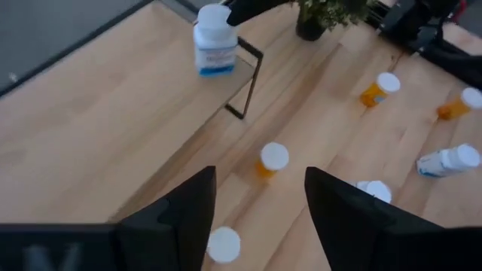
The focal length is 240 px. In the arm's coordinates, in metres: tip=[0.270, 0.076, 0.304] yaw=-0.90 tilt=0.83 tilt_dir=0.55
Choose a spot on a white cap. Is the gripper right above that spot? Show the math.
White cap: at (275, 155)
Spot straight below the gripper: (227, 235)
Error right in the picture ≈ 0.071 m
Error up in the picture ≈ 0.119 m
Picture right, in the arm's axes = (cos(yaw), sin(yaw)) = (cos(-0.90), sin(-0.90)) = (0.622, -0.783)
Picture up, in the arm's axes = (-sin(yaw), cos(yaw)) = (0.783, 0.622)
Move = error right × picture right + error up × picture up = 0.071 × (0.622, -0.783) + 0.119 × (0.783, 0.622) = (0.137, 0.018) m
Target = tip + move = (0.270, 0.076) + (0.137, 0.018) = (0.407, 0.094) m
Length of the move = √(0.137² + 0.018²) = 0.138 m
Lined up (within 0.02 m)? 0.138 ≥ 0.02, so no
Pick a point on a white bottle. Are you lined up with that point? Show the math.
White bottle: at (215, 35)
Spot straight below the gripper: (227, 235)
Error right in the picture ≈ -0.031 m
Error up in the picture ≈ 0.187 m
Picture right, in the arm's axes = (cos(yaw), sin(yaw)) = (cos(-0.90), sin(-0.90)) = (0.622, -0.783)
Picture up, in the arm's axes = (-sin(yaw), cos(yaw)) = (0.783, 0.622)
Move = error right × picture right + error up × picture up = -0.031 × (0.622, -0.783) + 0.187 × (0.783, 0.622) = (0.127, 0.141) m
Target = tip + move = (0.270, 0.076) + (0.127, 0.141) = (0.397, 0.217) m
Length of the move = √(0.127² + 0.141²) = 0.190 m
Lined up (within 0.02 m)? 0.190 ≥ 0.02, so no
